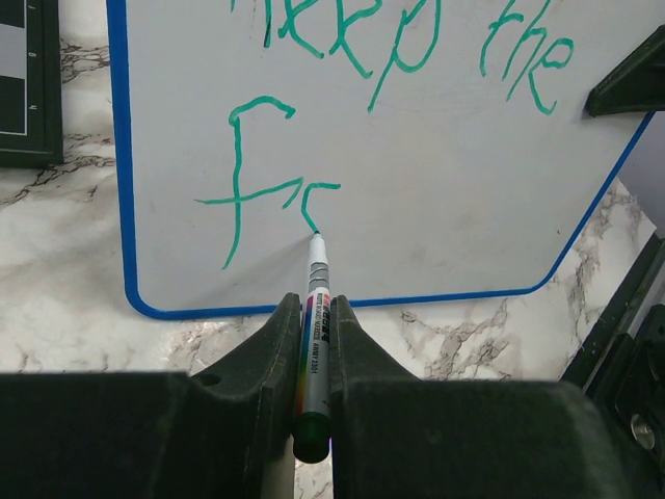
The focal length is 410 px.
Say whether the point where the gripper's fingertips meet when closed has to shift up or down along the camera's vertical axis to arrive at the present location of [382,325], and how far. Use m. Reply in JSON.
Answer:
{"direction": "down", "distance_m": 0.030}

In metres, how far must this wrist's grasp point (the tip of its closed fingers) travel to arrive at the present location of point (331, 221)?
0.074

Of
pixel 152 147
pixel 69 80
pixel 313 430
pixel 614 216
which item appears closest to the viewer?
pixel 313 430

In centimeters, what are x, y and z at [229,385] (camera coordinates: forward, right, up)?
(7.3, -1.9, -2.3)

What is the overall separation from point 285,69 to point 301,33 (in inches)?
0.57

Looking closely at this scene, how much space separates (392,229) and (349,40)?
0.102m

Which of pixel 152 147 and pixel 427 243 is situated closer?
pixel 152 147

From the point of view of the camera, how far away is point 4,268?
0.190 m

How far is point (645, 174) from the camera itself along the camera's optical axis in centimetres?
59.0

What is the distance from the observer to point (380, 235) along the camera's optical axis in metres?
0.230

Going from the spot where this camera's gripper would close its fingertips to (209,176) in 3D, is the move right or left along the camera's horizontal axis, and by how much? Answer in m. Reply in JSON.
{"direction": "left", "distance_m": 0.049}

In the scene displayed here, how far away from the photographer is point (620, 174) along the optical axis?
604 mm

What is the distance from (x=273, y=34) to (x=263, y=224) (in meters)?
0.084

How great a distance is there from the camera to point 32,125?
0.666 ft

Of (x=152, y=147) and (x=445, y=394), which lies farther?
(x=152, y=147)

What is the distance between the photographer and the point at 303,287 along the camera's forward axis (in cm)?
23.3

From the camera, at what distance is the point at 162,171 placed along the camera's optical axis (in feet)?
0.554

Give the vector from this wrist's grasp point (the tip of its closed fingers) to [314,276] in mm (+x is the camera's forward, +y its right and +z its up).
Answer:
(16, -2, 10)

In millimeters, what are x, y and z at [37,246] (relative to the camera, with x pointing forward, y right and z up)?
(200, -148, 4)

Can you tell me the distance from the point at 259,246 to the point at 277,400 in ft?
0.441

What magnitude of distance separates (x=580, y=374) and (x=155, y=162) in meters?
0.383

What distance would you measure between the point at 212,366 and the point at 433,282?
20.3 cm

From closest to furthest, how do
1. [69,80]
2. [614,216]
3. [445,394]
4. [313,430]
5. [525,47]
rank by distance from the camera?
1. [445,394]
2. [313,430]
3. [525,47]
4. [69,80]
5. [614,216]

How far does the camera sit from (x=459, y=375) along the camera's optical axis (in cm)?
29.5

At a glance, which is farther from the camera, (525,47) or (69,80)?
(69,80)

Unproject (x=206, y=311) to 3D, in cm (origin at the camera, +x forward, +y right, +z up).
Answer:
(21.9, -6.9, -3.1)

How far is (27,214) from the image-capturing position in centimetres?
20.4
